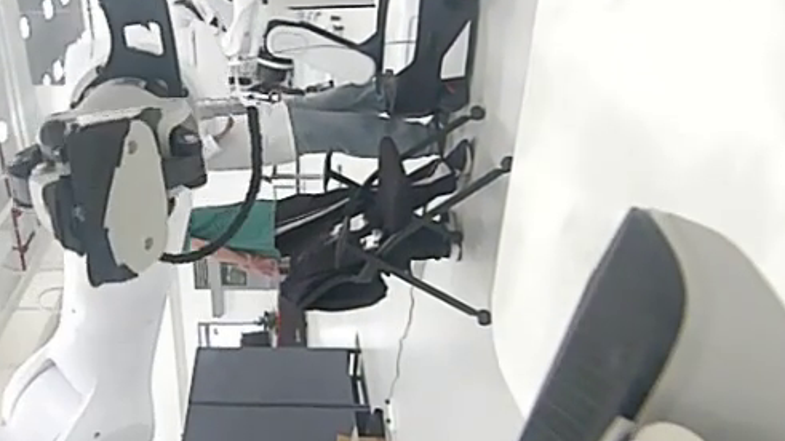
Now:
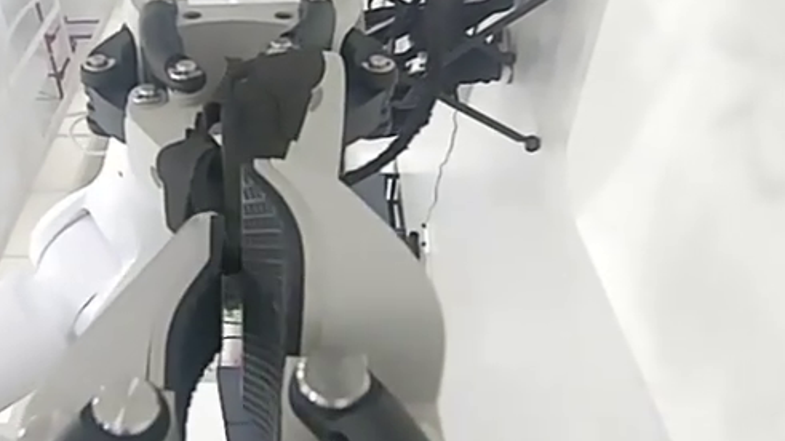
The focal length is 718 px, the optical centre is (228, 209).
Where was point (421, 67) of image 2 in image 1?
[375, 244]
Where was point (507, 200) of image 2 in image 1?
[468, 376]
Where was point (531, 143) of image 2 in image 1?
[483, 316]
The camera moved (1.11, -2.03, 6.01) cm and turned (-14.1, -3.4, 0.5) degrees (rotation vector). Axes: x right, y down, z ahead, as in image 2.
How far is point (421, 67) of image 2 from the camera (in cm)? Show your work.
In image 1: (375, 244)
Lens distortion: small
With the camera's turn undone = (375, 244) rotated by (14.1, 3.4, -0.5) degrees = (423, 63)
Disparity in y = 63 − 67 = -4 px, too small to triangulate
Depth ≈ 261.5 cm
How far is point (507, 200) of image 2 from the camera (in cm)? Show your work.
In image 1: (468, 376)
Lens distortion: small
With the camera's turn undone = (468, 376) rotated by (14.1, 3.4, -0.5) degrees = (510, 196)
Disparity in y = 196 − 200 = -4 px, too small to triangulate
Depth ≈ 288.0 cm
